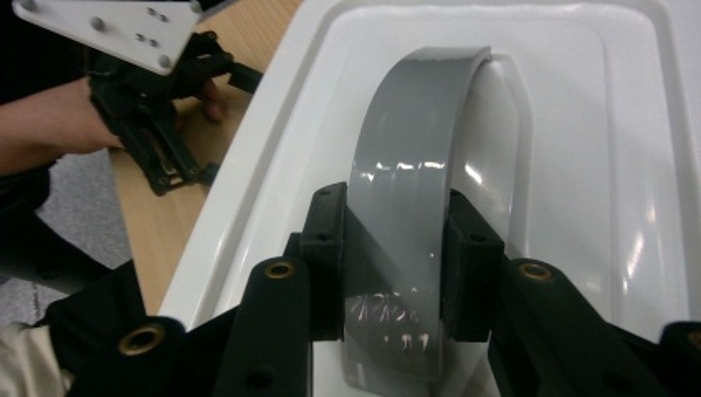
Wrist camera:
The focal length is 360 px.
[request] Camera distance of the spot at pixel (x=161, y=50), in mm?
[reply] 206 millimetres.
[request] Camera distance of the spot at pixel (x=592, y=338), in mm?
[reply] 52 millimetres.
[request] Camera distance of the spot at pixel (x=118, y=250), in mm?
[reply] 1058 millimetres.
